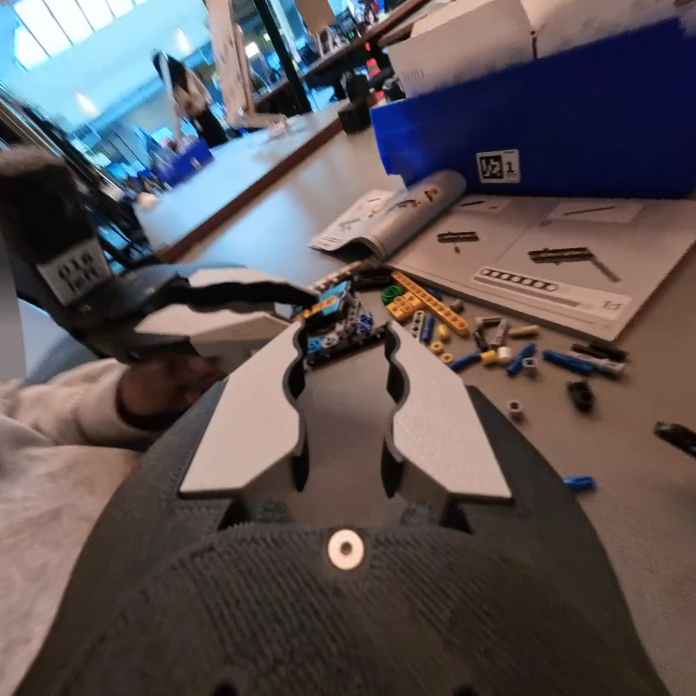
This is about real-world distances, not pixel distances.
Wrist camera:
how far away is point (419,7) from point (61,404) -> around 116.9 inches
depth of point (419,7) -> around 76.8 inches
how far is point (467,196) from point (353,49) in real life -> around 106.1 inches
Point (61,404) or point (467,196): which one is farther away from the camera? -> point (467,196)
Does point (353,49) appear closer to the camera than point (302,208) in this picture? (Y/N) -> N
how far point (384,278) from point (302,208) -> around 13.3 inches
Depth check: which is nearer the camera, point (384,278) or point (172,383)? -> point (172,383)
